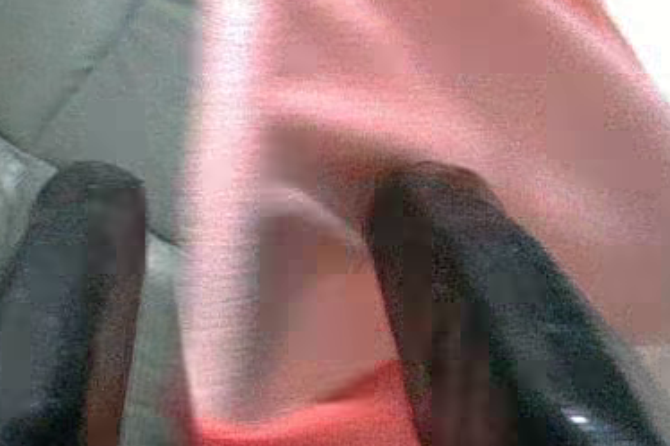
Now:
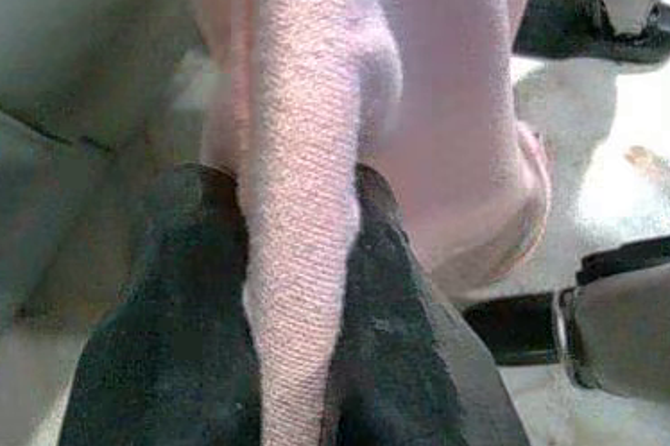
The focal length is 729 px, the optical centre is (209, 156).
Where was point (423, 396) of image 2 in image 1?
on the gripper
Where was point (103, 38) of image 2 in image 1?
hidden
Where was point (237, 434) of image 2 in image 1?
on the gripper
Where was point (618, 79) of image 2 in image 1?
out of view
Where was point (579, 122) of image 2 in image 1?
out of view
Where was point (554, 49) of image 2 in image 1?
out of view
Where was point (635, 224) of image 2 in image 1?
out of view
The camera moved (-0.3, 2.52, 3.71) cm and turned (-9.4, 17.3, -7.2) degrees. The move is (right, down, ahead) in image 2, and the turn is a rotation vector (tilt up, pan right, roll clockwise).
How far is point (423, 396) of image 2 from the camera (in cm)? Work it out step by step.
Match in image 1: it moves with the camera, so can't triangulate
Depth ≈ 5.7 cm
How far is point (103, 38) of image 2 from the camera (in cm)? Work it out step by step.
Match in image 1: hidden, so can't triangulate
Depth ≈ 47.9 cm
